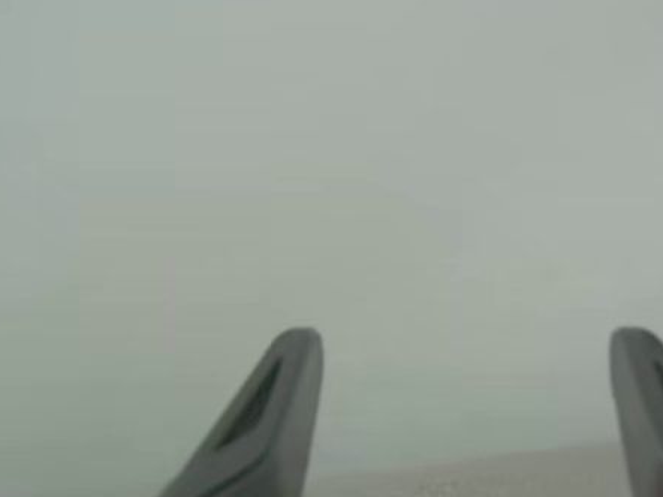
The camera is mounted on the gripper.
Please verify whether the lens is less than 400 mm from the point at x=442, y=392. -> nope
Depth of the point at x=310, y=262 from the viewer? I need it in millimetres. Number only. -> 632
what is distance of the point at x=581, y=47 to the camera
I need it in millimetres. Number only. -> 565
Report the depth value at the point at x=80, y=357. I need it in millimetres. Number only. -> 676
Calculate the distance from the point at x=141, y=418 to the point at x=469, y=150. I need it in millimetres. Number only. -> 378
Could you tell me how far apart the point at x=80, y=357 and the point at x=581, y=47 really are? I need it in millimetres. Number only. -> 498
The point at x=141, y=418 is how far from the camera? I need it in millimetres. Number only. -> 685
